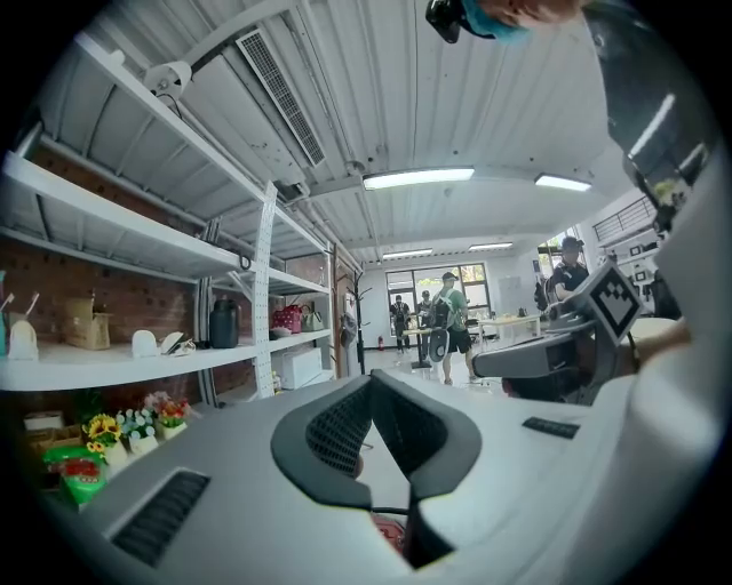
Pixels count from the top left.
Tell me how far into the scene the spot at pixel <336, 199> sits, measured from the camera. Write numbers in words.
two hundred thirty-seven centimetres

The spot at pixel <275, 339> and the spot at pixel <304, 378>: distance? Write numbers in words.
forty-six centimetres

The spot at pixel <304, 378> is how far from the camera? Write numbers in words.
one hundred twenty-four centimetres

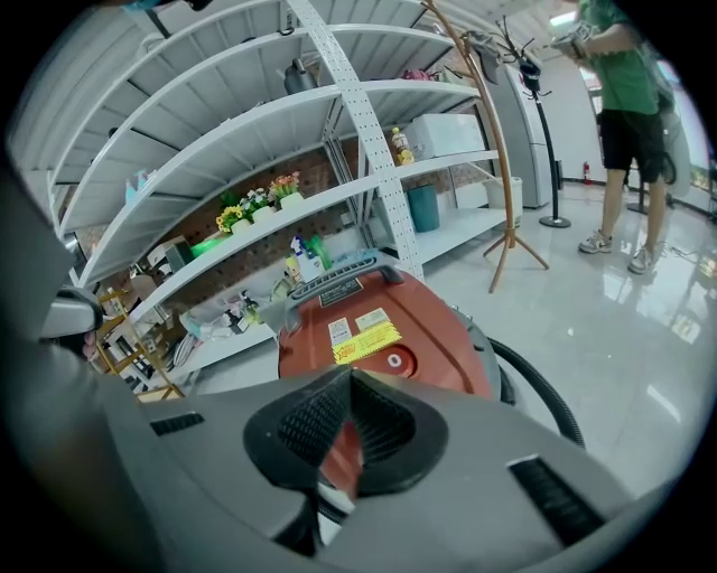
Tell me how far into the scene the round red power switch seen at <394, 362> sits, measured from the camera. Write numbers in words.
twelve centimetres

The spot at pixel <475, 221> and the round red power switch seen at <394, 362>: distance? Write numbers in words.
one hundred twenty-five centimetres

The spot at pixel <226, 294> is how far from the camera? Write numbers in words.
one hundred twenty-one centimetres

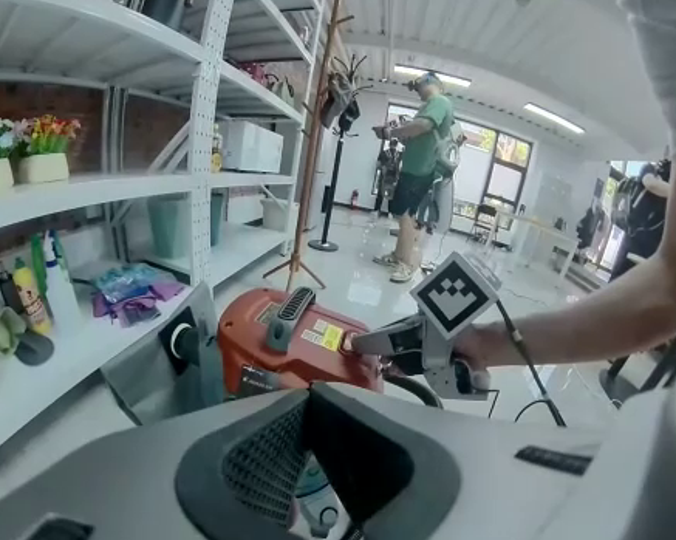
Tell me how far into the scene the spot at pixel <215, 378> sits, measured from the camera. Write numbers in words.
thirty centimetres

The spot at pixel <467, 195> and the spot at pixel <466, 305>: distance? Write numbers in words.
five hundred sixty-seven centimetres

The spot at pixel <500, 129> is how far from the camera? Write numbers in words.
four hundred fourteen centimetres

